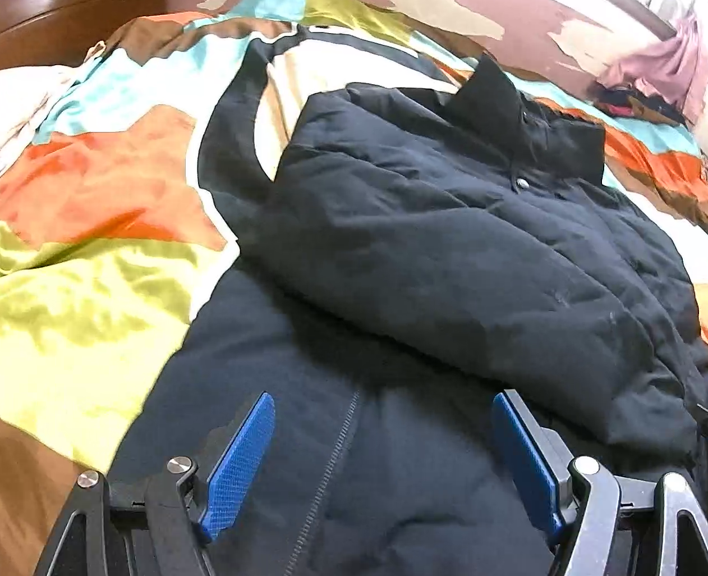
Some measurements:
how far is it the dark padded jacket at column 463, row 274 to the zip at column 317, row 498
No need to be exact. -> approximately 0.15 metres
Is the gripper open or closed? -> It is open.
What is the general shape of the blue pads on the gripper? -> Each blue pad is elongated and roughly rectangular.
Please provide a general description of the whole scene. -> A dark padded garment lies partly folded on a surface covered with a multicoloured fabric in orange, yellow, brown, light blue, white and black. Two gripper fingers with blue pads extend into view from the bottom of the photo. Some pink fabric is visible in the background at the upper right.
